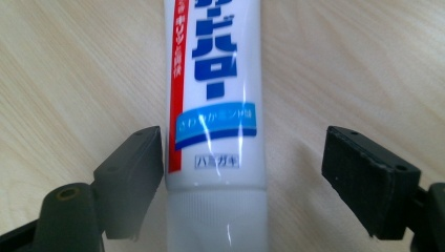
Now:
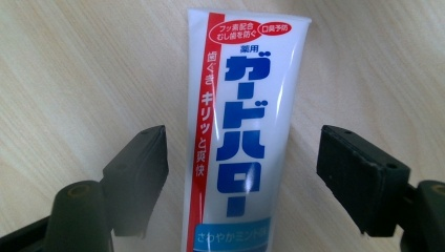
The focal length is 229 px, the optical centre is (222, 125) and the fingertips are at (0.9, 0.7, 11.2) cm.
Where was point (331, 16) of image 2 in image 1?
out of view
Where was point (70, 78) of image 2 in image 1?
[61, 48]
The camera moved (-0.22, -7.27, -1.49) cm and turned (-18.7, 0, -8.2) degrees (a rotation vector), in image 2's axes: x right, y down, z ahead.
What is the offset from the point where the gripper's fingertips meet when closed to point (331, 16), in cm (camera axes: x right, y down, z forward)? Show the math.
Match in image 1: out of view, so can't triangulate
Depth: about 12.3 cm
Right of the camera = (x - centre x) * depth / focal length = (331 - 222) * 12.3 / 229 = 5.9 cm
Down from the camera = (y - centre y) * depth / focal length = (16 - 125) * 12.3 / 229 = -5.9 cm
From the fingertips = (right, down, depth) - fingertips = (5.9, -5.9, 12.3) - (0.9, 0.7, 11.2) = (5.0, -6.6, 1.1) cm
Is that point where the fingertips would close? no
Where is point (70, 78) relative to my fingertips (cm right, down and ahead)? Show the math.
Match in image 1: (61, 48)
Lens distortion: small
Corrected for the turn = (61, 48) rotated by (18.7, 0, 8.2) degrees = (48, -79)
Parallax in y = -79 - 78 = -157 px
Pixels from centre = -79 - 125 = -204 px
Depth = (focal length * move down - pixels from centre * move ahead) / parallax = (229 * (-7.27) - (-204) * (-1.49)) / (-157) = (-1664.83 - 303.96) / (-157) = -1968.79 / (-157) = 12.5 cm
Right of the camera = (x - centre x) * depth / focal length = (70 - 222) * 12.5 / 229 = -8.3 cm
Down from the camera = (y - centre y) * depth / focal length = (78 - 125) * 12.5 / 229 = -2.6 cm
From the fingertips = (right, down, depth) - fingertips = (-8.3, -2.6, 12.5) - (0.9, 0.7, 11.2) = (-9.2, -3.3, 1.3) cm
Is that point where the fingertips would close? no
